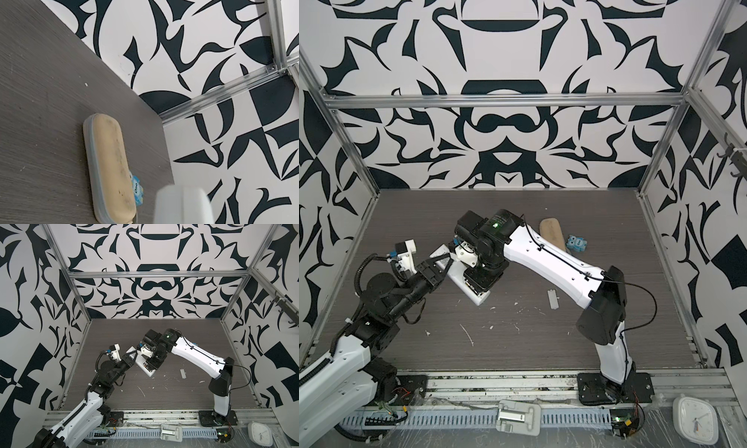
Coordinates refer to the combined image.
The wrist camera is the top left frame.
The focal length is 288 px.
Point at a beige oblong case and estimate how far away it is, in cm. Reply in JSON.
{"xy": [109, 168], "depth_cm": 45.8}
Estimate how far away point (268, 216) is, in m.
0.79
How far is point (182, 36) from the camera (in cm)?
73.3
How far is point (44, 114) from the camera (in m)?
0.42
